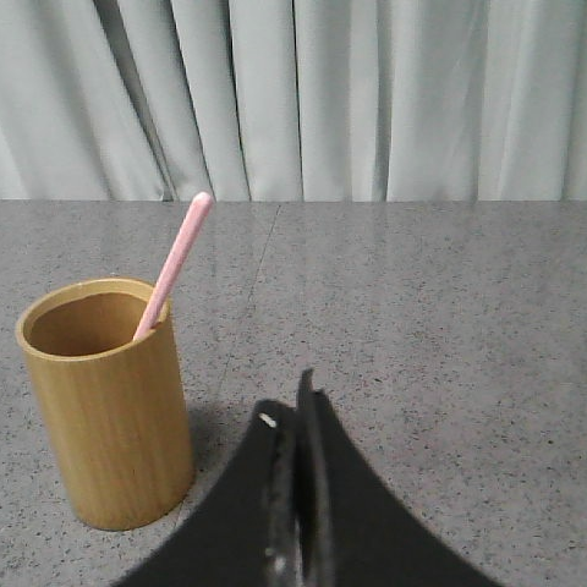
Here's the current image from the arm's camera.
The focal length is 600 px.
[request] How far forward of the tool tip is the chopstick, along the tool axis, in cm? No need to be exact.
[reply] 18
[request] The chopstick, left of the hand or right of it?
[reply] left
